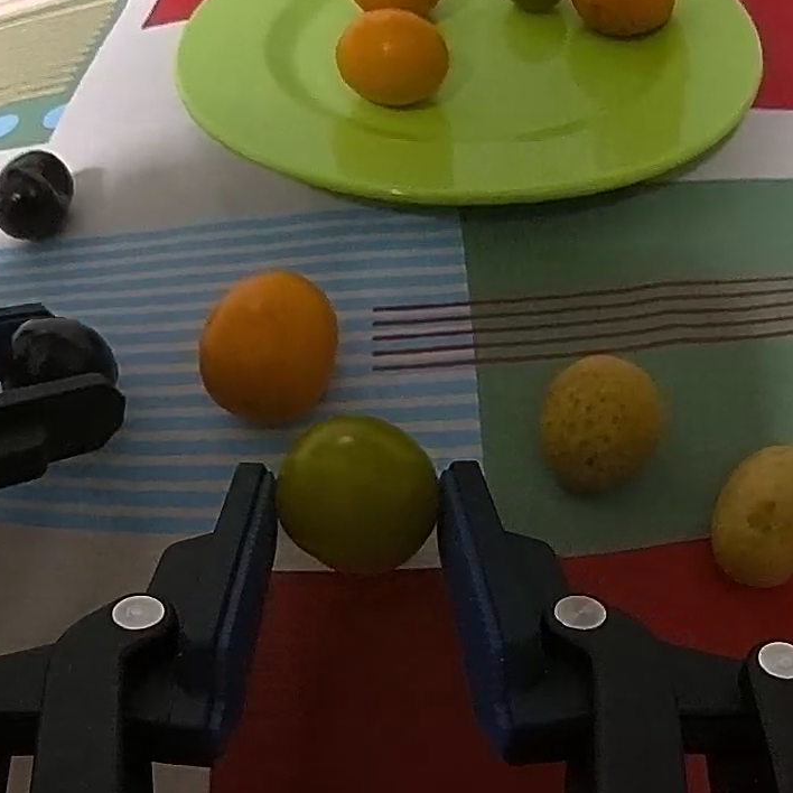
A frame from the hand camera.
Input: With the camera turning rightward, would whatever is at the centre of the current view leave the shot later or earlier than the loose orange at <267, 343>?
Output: later
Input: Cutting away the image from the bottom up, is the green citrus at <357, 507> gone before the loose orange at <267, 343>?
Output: yes
